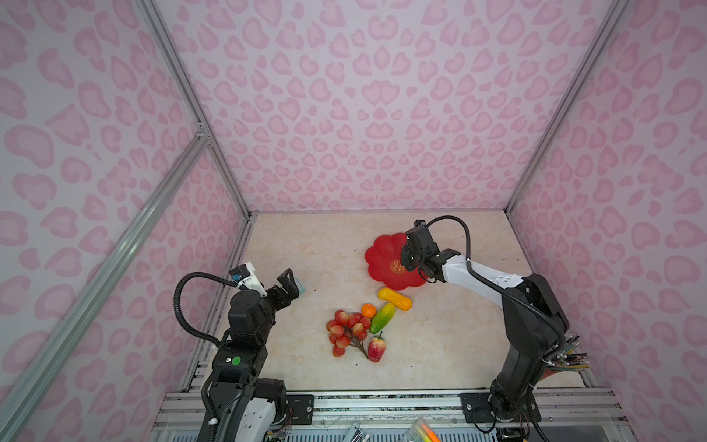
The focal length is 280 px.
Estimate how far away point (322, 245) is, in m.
1.118
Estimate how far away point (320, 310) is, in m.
0.935
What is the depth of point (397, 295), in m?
0.932
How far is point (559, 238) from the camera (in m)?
0.982
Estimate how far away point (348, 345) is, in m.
0.822
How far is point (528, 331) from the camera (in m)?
0.478
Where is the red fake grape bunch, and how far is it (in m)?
(348, 329), 0.856 m
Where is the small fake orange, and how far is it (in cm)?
(368, 310), 89.1 cm
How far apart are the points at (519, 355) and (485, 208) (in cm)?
84.6
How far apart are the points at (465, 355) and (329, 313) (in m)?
0.451
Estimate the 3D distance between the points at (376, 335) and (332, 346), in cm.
14.0
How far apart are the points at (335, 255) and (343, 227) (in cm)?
14.7
